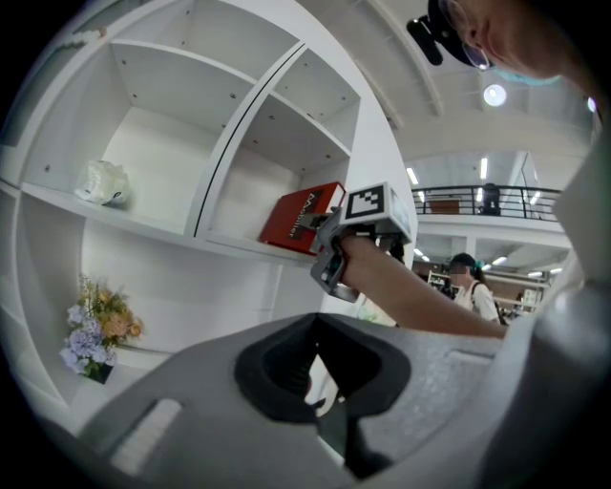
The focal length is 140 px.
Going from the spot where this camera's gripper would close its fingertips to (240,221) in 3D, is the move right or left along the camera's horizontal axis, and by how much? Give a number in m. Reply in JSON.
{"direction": "left", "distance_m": 0.229}

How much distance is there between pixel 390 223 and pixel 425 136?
4.53 meters

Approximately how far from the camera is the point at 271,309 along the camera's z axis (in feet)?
1.71

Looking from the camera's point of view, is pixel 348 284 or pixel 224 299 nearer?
pixel 348 284

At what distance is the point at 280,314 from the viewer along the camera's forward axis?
0.47 meters

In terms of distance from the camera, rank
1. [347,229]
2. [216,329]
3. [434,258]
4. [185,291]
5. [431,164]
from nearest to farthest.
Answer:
[347,229] → [185,291] → [216,329] → [431,164] → [434,258]

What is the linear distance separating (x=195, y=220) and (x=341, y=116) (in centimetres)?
59.4

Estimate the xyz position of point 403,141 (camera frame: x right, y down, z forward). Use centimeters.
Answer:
(248.6, -272.7, 299.5)

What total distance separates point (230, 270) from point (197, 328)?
0.23 metres

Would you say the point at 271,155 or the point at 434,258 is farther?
the point at 434,258

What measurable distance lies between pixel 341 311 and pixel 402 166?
155.0 cm

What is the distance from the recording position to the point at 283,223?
390mm

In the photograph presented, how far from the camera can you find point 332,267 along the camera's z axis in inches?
7.85

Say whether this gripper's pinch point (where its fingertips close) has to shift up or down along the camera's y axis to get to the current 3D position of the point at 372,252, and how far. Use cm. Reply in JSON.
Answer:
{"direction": "up", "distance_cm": 4.2}

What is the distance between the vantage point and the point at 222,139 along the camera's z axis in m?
0.18

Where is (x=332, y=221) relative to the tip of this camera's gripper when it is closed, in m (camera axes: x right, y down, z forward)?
(0.023, -0.085, 0.090)

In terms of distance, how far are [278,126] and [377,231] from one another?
1.121 ft

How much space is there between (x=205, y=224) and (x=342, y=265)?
204mm

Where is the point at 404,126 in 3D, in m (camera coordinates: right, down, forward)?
(2.507, -3.132, 2.814)

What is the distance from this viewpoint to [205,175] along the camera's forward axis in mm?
174

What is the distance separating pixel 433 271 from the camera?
16.794ft

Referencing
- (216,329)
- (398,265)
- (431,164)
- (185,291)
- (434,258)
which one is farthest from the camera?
(434,258)

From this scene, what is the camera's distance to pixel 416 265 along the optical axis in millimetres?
5747

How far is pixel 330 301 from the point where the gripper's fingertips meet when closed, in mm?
679

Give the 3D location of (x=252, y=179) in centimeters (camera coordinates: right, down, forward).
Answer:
(-19.0, -21.1, 43.1)

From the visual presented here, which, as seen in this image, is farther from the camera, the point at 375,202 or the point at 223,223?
the point at 223,223

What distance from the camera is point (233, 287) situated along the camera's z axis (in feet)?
1.42
